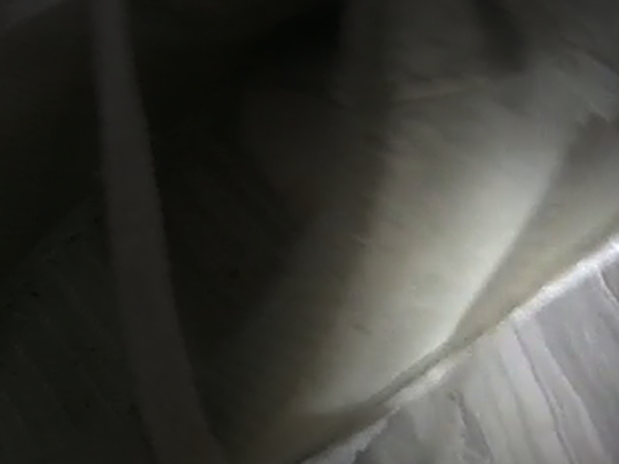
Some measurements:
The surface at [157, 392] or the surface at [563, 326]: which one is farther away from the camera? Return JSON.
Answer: {"result": "surface at [563, 326]"}
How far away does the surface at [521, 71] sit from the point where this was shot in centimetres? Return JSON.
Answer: {"result_cm": 7.6}
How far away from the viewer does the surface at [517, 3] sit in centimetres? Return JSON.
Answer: {"result_cm": 7.4}
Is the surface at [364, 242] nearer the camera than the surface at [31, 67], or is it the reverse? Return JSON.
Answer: {"result": "surface at [364, 242]"}
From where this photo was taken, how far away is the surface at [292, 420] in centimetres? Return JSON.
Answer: {"result_cm": 8.2}
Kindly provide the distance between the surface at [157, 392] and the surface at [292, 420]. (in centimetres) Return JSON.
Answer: {"result_cm": 1.5}
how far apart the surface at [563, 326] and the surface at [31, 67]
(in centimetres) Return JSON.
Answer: {"result_cm": 11.6}
